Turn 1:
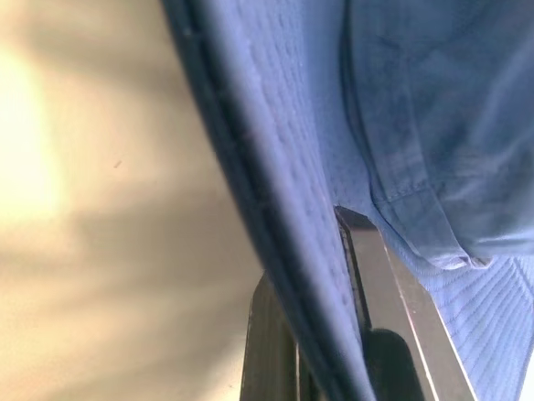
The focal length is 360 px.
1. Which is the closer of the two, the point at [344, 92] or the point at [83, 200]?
The point at [83, 200]
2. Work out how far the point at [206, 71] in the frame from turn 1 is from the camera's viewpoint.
0.068 meters
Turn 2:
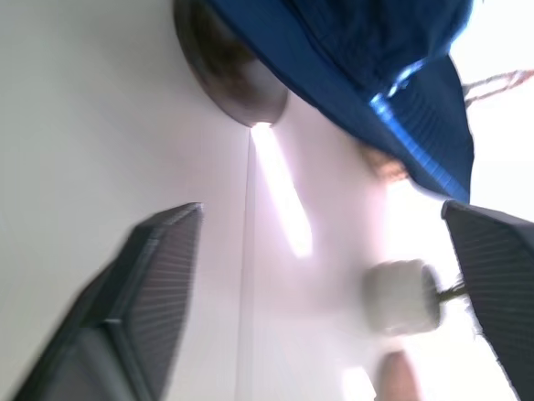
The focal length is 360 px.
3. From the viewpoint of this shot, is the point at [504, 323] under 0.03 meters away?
No
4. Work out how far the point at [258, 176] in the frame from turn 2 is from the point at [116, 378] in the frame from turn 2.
0.283 meters
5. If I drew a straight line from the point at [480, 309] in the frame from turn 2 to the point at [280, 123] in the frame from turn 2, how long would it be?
0.324 meters
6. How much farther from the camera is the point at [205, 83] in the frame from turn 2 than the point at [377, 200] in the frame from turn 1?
0.178 meters
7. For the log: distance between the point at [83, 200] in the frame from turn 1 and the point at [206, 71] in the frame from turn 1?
0.038 meters
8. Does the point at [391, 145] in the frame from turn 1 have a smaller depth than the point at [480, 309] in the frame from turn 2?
No
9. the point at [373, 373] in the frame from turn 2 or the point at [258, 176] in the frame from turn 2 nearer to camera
The point at [258, 176] in the frame from turn 2
